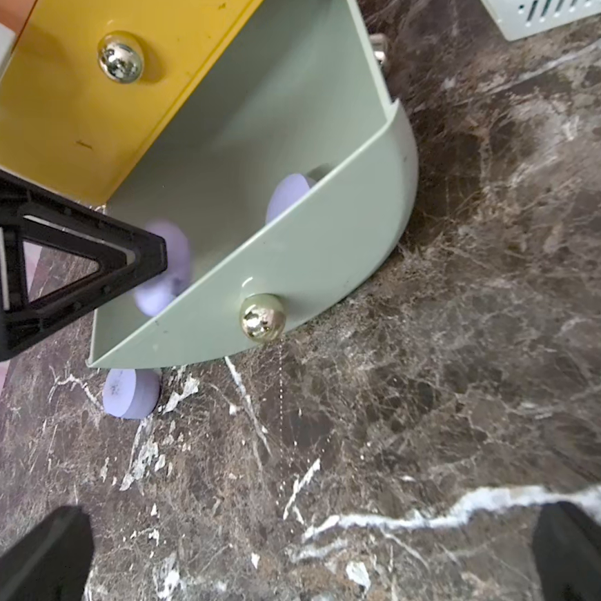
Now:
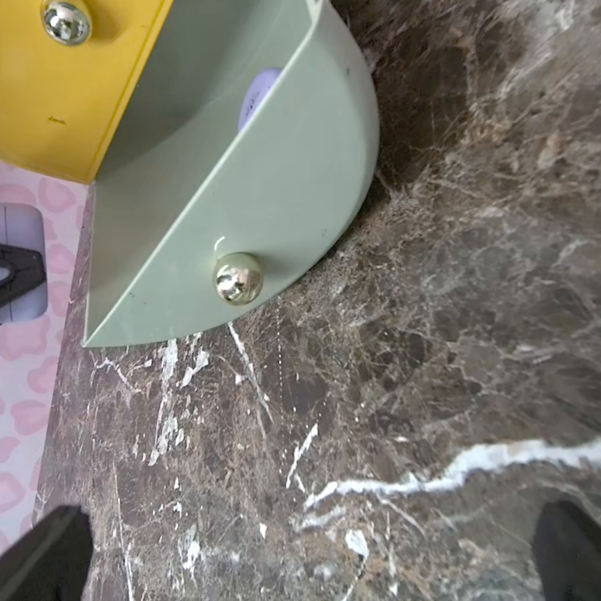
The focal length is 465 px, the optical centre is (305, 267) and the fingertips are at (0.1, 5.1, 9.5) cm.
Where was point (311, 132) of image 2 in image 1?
[364, 202]
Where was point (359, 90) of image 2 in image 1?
[408, 174]
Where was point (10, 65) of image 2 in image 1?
[55, 91]
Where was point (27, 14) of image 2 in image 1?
[84, 49]
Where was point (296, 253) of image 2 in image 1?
[316, 298]
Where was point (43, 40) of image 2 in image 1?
[94, 74]
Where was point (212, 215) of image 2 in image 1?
[255, 260]
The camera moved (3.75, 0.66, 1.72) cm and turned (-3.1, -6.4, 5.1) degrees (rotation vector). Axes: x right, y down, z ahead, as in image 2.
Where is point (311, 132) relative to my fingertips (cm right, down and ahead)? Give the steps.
Match in image 1: (364, 202)
Lens distortion: small
Without the rotation = (364, 202) rotated by (3.1, 6.4, -5.1) degrees = (411, 167)
Shift in x = 411 - 311 = 100 px
Pixels from centre = 411 - 305 = 106 px
Depth = (focal length * move right - pixels from centre * move ahead) / shift = (465 * 3.75 - 106 * 1.72) / 100 = (1743.75 - 182.32) / 100 = 1561.43 / 100 = 15.6 cm
Right of the camera: about 0.2 cm
Down from the camera: about -4.3 cm
Offset = (right, down, depth) - fingertips = (0.2, -4.3, 15.6) - (0.1, 5.1, 9.5) = (0.1, -9.4, 6.1) cm
Would closing now pinch that exact spot? no
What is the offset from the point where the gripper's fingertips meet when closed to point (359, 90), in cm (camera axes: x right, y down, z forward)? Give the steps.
Match in image 1: (408, 174)
Lens distortion: small
Without the rotation = (408, 174) rotated by (3.1, 6.4, -5.1) degrees = (455, 133)
Shift in x = 455 - 359 = 96 px
Pixels from centre = 455 - 305 = 150 px
Depth = (focal length * move right - pixels from centre * move ahead) / shift = (465 * 3.75 - 150 * 1.72) / 96 = (1743.75 - 258) / 96 = 1485.75 / 96 = 15.5 cm
Right of the camera: about 1.8 cm
Down from the camera: about -5.5 cm
Offset = (right, down, depth) - fingertips = (1.8, -5.5, 15.5) - (0.1, 5.1, 9.5) = (1.7, -10.6, 6.0) cm
Would closing now pinch that exact spot? no
